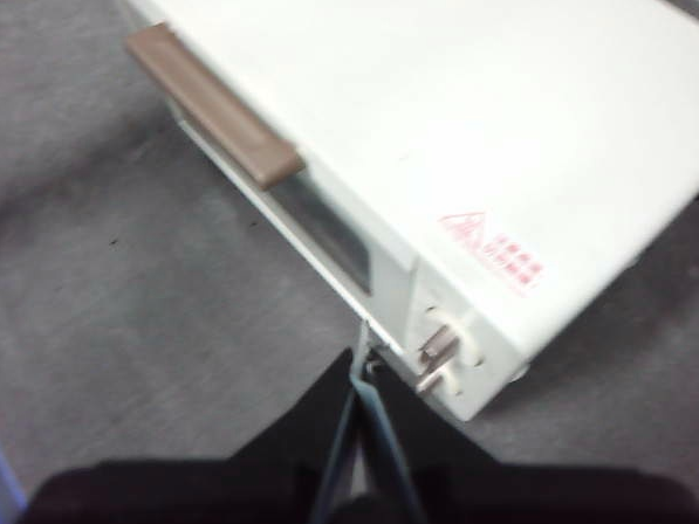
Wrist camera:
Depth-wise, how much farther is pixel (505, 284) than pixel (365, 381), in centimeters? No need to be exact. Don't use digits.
eleven centimetres
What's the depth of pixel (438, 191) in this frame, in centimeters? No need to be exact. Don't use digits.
twenty-four centimetres
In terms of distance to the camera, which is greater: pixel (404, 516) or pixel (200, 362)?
pixel (200, 362)
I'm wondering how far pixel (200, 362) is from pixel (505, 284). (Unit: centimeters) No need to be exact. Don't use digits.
twenty-seven centimetres
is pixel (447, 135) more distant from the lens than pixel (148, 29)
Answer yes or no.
no
